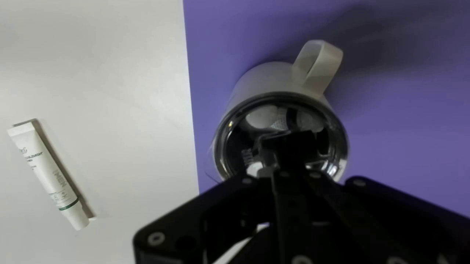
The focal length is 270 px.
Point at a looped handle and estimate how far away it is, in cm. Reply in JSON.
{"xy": [325, 69], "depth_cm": 16.0}
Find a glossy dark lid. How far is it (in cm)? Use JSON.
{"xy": [270, 117], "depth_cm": 17.1}
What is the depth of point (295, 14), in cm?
22.4
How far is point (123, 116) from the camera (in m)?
0.28
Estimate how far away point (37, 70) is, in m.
0.27
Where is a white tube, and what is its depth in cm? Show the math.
Location: (46, 172)
Endpoints: (18, 126), (85, 226)
Size in pixels = √((85 − 18)² + (226 − 126)²) = 120 px
Real size ≈ 14.0 cm
Distance from the camera = focal length × real size ÷ size in pixels = 270 × 14.0 ÷ 120 = 31.5 cm
